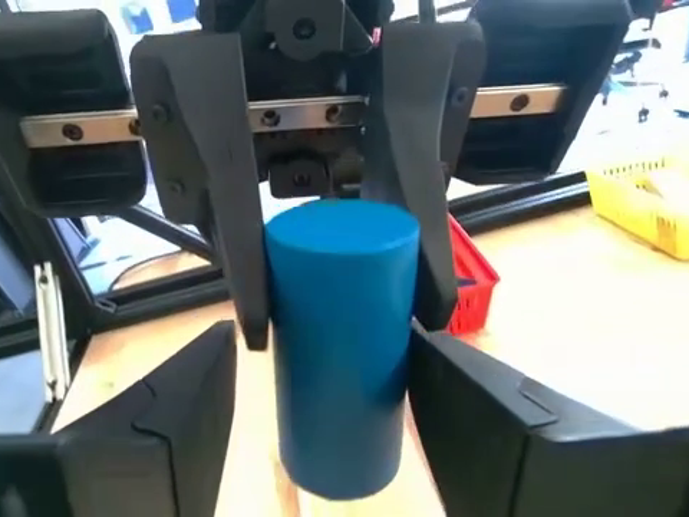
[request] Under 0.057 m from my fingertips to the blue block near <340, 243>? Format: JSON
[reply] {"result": true}
